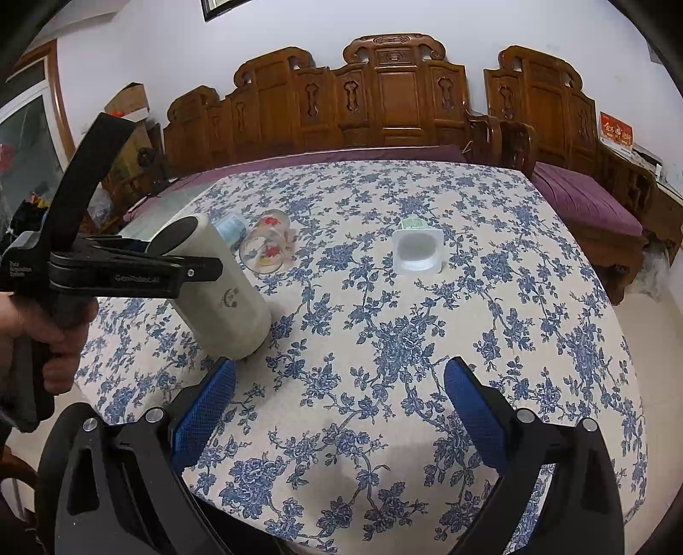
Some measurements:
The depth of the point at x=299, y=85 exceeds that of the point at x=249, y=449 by 931 millimetres.
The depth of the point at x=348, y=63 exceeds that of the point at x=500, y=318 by 741 millimetres.
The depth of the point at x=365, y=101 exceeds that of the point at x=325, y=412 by 880 millimetres.
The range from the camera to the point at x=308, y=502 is 158 millimetres.
